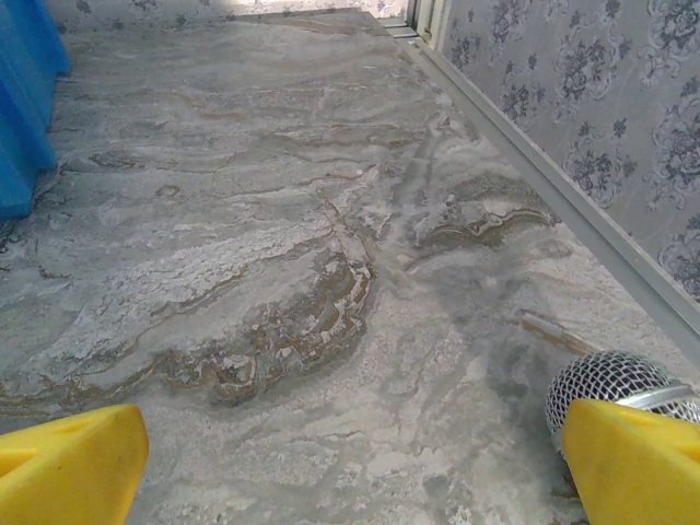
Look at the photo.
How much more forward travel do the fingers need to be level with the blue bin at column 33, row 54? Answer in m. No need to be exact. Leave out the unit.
0.27
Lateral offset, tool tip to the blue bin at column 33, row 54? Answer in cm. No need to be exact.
left 23
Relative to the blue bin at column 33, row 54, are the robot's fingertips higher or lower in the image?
lower
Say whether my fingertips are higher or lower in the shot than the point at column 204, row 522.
higher
